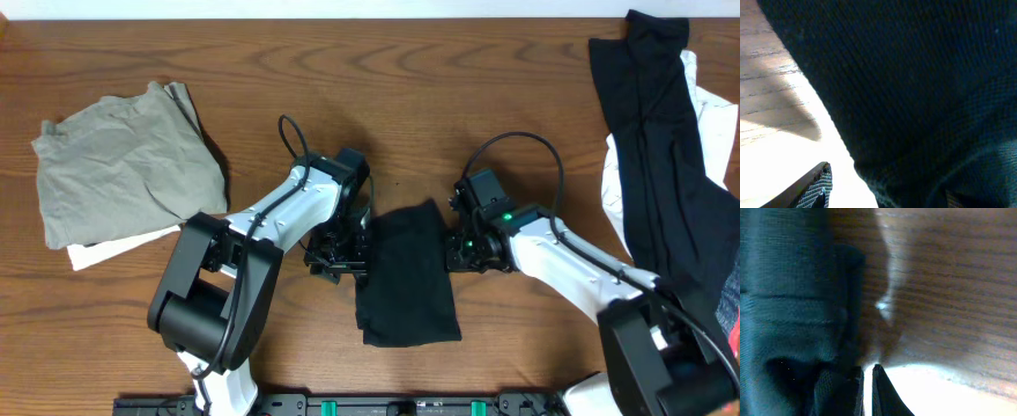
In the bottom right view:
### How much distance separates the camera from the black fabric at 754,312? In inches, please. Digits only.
2.9

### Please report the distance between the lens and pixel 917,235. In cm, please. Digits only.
7.7

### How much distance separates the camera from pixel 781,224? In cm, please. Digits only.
6.8

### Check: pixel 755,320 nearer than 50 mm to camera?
no

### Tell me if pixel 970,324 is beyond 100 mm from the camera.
no

